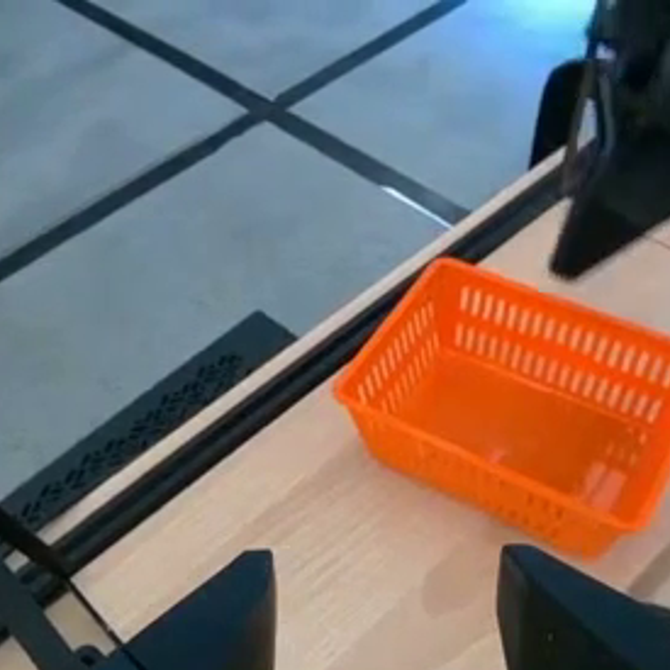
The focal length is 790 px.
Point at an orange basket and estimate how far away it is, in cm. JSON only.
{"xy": [517, 398], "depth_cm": 44.4}
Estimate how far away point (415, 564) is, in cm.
39.2
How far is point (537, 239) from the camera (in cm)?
52.5
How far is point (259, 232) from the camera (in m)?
1.94
